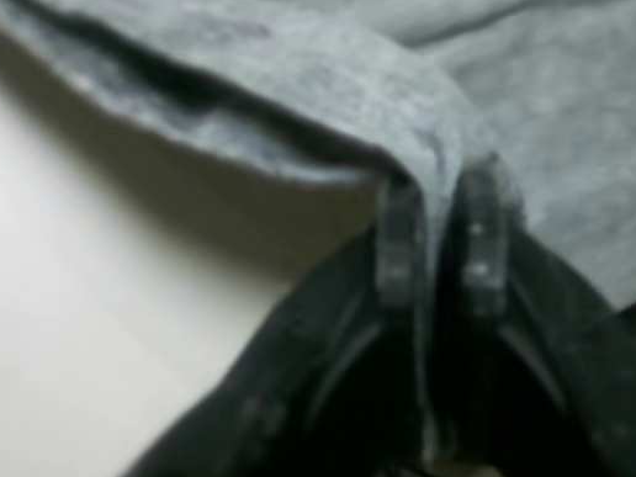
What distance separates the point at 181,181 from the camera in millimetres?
173

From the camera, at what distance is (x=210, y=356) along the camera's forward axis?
0.568ft

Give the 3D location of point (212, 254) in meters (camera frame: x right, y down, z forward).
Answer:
(-0.025, 0.004, 0.174)

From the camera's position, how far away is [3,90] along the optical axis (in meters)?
0.16

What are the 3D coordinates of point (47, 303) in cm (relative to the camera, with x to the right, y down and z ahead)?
(-5.9, 1.5, 16.4)

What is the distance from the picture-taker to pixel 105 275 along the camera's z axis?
168mm

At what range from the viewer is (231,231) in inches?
6.89

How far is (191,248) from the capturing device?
0.569 ft

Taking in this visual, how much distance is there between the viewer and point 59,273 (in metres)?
0.17

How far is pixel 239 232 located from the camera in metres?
0.17

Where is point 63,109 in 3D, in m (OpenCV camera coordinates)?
(-0.056, -0.029, 0.167)

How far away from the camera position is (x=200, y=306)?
0.569ft
